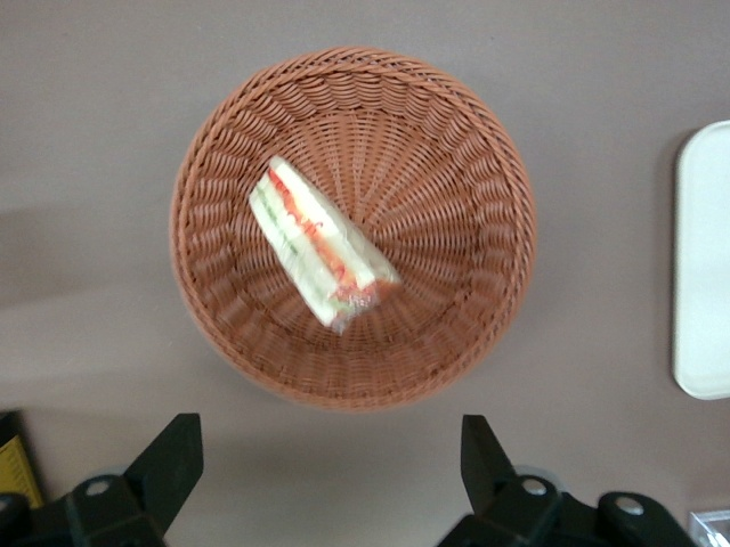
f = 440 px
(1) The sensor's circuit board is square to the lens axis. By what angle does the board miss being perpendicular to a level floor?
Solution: 76 degrees
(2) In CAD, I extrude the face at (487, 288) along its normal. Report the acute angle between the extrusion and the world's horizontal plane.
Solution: 26 degrees
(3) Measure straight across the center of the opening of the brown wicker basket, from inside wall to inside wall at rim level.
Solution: 11 in
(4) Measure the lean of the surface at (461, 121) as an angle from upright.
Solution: 23 degrees
